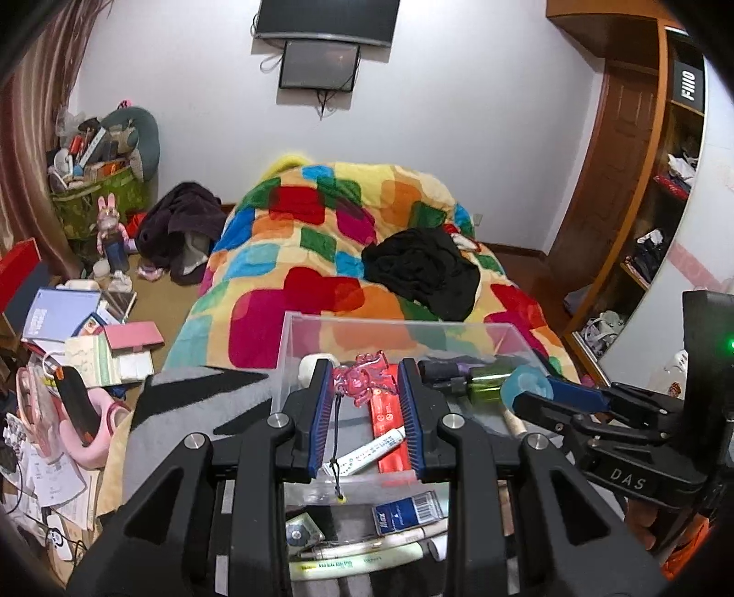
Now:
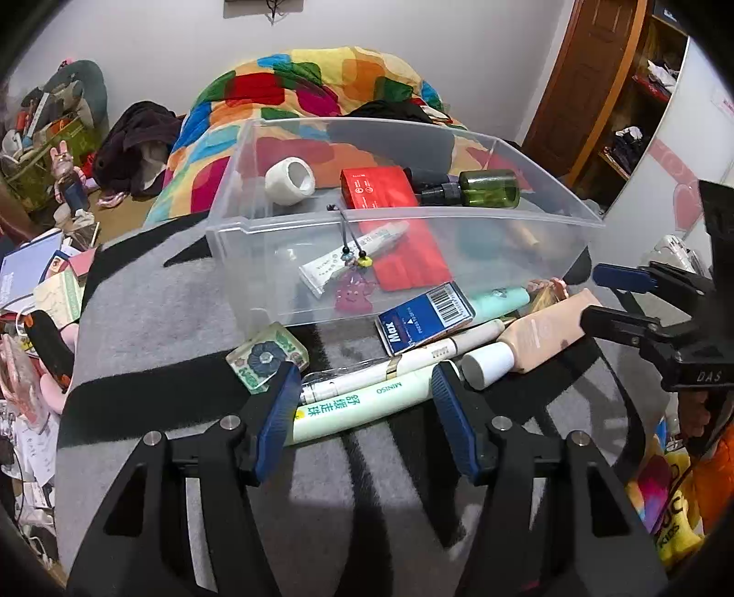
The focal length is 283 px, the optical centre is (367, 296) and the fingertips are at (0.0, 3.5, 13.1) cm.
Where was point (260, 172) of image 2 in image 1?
[295, 354]
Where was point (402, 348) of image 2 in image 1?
[387, 532]
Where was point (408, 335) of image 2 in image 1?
[392, 524]
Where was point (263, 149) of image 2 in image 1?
[298, 330]
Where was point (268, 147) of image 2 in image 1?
[302, 328]
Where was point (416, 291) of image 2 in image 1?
[405, 492]
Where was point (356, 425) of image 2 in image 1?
[348, 575]
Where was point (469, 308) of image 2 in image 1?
[439, 512]
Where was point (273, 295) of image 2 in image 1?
[302, 485]
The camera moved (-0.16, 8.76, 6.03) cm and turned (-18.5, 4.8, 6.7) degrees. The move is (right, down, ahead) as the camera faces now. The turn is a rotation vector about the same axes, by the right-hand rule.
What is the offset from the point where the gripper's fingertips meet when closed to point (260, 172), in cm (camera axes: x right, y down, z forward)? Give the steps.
In image 1: (295, 354)
Lens distortion: too large to triangulate
Depth by eye ≈ 22.1 cm
Right of the camera ≈ -9.5 cm
Down from the camera ≈ -11.0 cm
From the fingertips = (right, down, depth) − fingertips = (-9.5, -11.0, 22.1) − (0.0, 3.5, 13.1) = (-9.5, -14.5, 9.0) cm
Between the fingers? no
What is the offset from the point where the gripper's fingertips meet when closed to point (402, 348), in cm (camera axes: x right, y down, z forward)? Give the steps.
In image 1: (387, 532)
Lens distortion: too large to triangulate
Depth by eye ≈ 14.3 cm
Right of the camera = (x − centre x) × depth ÷ focal length = (402 − 367) × 14.3 ÷ 283 = 1.8 cm
Down from the camera = (y − centre y) × depth ÷ focal length = (348 − 296) × 14.3 ÷ 283 = 2.6 cm
From the fingertips = (right, down, depth) − fingertips = (1.8, 2.6, 14.3) − (0.0, 3.5, 13.1) = (1.8, -0.9, 1.2) cm
Between the fingers? maybe
